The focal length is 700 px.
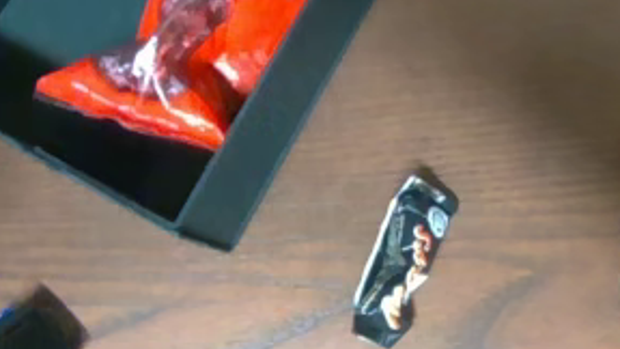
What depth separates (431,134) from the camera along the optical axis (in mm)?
374

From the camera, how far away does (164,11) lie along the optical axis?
1.208ft

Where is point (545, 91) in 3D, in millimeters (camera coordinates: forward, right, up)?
(368, 129, 45)

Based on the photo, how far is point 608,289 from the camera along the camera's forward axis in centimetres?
34.3

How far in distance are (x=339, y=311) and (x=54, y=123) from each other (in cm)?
18.9

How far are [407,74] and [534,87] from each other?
0.231 feet

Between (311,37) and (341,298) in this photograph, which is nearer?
(311,37)

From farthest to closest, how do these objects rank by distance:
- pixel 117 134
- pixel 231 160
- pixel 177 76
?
pixel 117 134
pixel 177 76
pixel 231 160

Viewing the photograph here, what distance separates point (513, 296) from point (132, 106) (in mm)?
210

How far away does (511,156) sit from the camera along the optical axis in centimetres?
36.5

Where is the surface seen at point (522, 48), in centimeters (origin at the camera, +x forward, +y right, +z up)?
(37.6, 11.9, 7.0)

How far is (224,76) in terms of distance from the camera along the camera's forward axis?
14.76 inches

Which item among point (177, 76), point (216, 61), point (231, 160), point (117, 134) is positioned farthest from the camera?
point (117, 134)

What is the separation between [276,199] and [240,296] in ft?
0.17

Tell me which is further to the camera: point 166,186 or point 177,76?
point 166,186

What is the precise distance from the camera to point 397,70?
0.39 metres

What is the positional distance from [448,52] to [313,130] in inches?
3.43

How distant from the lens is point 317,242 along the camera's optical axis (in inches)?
14.68

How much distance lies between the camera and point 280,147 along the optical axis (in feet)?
1.22

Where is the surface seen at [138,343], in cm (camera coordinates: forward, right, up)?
(37.8, -8.5, -8.5)

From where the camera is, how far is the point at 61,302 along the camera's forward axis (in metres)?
0.39

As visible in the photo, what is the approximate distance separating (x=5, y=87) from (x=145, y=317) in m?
0.15
